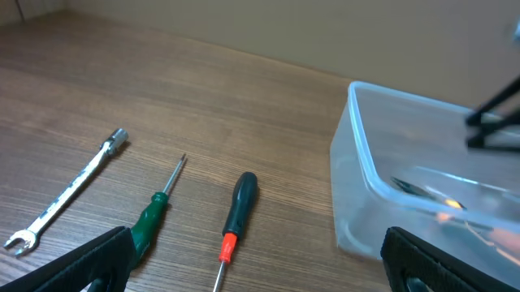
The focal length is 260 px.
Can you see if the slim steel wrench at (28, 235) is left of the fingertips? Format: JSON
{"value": true}

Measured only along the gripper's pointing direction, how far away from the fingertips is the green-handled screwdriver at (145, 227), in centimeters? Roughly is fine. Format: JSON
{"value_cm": 10}

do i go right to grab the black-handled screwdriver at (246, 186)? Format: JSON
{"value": false}

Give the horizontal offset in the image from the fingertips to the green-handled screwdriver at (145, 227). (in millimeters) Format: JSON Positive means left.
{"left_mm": 96}

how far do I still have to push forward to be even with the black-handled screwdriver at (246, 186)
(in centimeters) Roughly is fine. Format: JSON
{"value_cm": 15}

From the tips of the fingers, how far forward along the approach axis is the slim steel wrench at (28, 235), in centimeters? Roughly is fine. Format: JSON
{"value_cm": 8}

